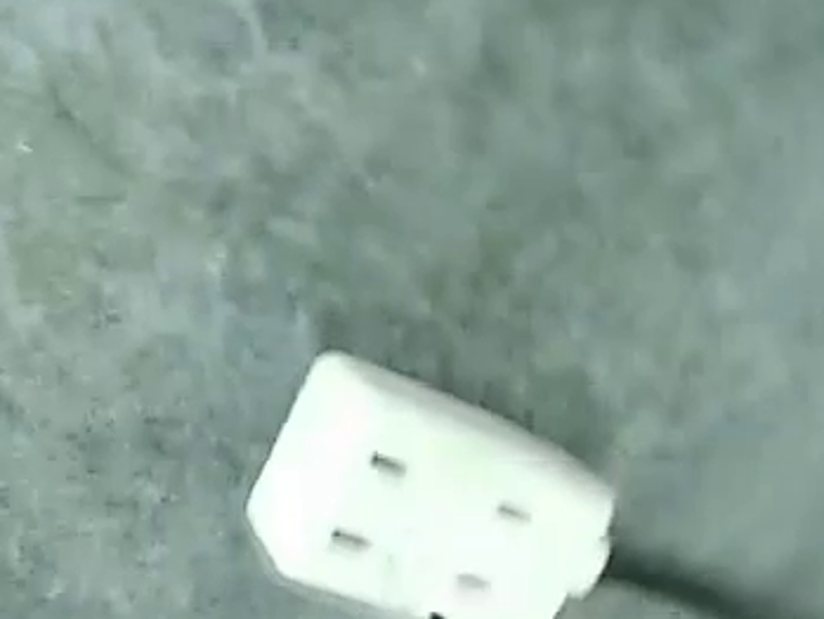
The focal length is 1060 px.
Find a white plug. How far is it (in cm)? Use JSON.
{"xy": [404, 502], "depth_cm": 16.5}
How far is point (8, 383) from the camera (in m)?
0.16
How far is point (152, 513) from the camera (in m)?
0.17
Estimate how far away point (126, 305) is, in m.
0.16
